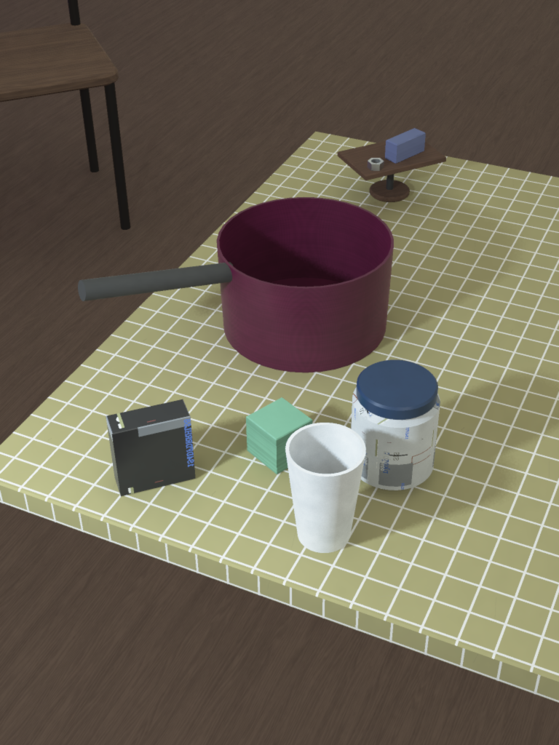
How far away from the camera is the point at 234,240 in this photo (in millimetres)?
1255

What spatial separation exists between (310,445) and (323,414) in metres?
0.171

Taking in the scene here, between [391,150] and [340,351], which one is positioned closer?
[340,351]

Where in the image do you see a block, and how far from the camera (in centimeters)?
(405,145), 145.3 centimeters

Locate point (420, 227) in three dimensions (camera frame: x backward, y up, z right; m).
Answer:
(-1.443, 0.198, 0.192)

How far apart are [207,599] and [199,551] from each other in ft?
3.278

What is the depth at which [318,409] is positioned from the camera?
1.139 metres

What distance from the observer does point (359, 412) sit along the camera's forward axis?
3.283 feet

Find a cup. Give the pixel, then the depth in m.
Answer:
[323, 492], 0.918 m

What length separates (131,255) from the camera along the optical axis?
2.901m

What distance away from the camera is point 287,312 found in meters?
1.141

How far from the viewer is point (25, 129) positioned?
3.539 metres

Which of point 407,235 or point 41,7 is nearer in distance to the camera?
point 407,235

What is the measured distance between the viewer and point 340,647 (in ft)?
6.094

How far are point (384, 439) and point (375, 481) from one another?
2.29 inches

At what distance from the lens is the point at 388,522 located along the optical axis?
100.6 centimetres

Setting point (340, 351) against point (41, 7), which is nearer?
point (340, 351)

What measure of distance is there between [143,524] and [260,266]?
423mm

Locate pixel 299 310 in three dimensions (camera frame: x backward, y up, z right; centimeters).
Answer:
(-113.7, 6.7, 2.1)
